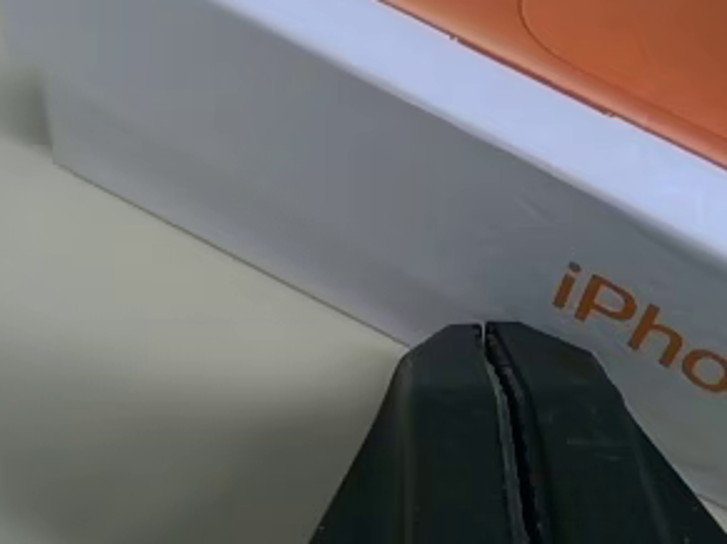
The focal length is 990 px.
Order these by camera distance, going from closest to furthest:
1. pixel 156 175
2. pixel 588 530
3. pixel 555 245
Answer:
pixel 588 530 → pixel 555 245 → pixel 156 175

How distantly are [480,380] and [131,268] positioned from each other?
58mm

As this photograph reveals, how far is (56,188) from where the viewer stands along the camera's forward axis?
5.23 inches

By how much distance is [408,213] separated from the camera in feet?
0.309

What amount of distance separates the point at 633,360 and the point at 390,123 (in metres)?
0.032

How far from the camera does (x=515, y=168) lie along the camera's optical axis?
0.271 feet

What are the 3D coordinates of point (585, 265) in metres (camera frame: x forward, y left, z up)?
(0.086, -0.020, 0.001)

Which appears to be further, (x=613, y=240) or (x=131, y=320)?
(x=131, y=320)

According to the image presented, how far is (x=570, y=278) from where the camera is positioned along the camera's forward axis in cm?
8.8

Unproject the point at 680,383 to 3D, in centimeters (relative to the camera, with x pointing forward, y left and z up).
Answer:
(9.1, -3.0, -1.0)

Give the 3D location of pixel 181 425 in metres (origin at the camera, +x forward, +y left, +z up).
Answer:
(0.108, 0.020, -0.017)

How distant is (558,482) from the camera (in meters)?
0.067

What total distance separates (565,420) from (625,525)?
13mm

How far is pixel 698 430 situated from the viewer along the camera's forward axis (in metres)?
0.094

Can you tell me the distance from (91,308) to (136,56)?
33 mm

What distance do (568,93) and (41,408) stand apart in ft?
0.215

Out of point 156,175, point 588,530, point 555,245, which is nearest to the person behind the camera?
point 588,530

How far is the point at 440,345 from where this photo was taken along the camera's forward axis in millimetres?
91

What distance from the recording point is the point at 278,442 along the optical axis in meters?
0.107

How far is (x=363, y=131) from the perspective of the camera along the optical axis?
90 mm

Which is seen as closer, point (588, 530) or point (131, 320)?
point (588, 530)

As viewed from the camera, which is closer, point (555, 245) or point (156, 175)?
point (555, 245)
